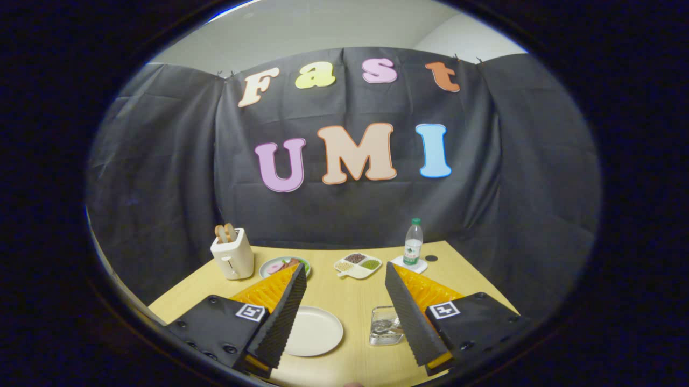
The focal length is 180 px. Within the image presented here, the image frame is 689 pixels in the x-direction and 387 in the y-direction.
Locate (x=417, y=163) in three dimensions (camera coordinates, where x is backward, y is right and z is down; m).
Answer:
(-0.764, 0.325, -0.199)

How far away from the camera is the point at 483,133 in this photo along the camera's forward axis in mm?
636

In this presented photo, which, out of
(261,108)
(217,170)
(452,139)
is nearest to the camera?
(452,139)

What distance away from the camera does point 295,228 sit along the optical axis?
90.3 cm

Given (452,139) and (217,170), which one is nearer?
(452,139)

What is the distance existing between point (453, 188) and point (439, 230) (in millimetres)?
255

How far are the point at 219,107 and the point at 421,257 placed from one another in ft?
5.05

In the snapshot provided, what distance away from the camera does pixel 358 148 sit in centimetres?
77.9

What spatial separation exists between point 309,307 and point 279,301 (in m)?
0.41

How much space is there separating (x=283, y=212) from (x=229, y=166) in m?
0.48

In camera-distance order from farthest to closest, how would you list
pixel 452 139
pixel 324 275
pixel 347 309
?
pixel 452 139 → pixel 324 275 → pixel 347 309

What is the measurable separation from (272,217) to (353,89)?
0.89m

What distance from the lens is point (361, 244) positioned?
88.8 centimetres

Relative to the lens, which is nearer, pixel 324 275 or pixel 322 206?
pixel 324 275

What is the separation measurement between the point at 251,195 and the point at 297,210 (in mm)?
293

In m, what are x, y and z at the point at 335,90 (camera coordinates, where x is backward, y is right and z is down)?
(-0.719, -0.067, -0.639)

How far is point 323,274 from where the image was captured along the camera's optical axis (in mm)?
622

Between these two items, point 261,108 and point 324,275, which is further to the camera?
point 261,108

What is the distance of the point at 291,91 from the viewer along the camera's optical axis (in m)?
0.74

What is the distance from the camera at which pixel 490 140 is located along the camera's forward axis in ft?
2.12

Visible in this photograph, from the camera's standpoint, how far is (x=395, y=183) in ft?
2.62

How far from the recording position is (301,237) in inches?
35.97

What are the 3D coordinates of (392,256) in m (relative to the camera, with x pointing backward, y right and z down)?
(-0.730, 0.193, 0.281)
